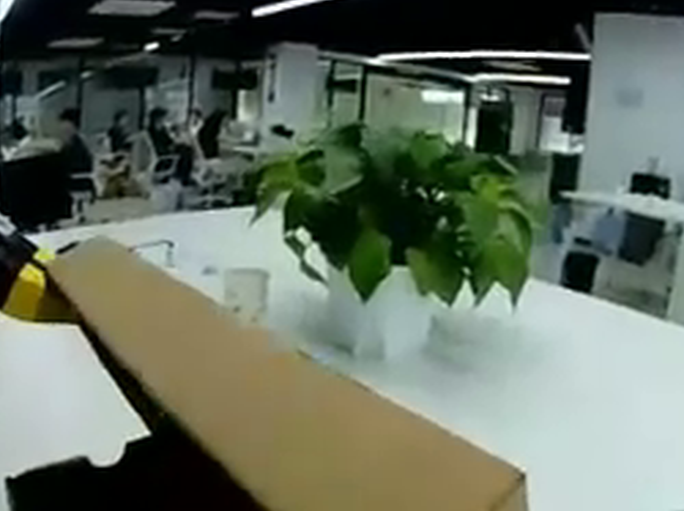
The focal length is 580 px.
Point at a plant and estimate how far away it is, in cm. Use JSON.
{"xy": [430, 206], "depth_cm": 64.7}
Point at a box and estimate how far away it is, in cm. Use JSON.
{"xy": [285, 479], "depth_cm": 12.7}
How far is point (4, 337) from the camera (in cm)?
71.4
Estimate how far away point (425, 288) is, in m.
0.644
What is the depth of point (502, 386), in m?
0.692
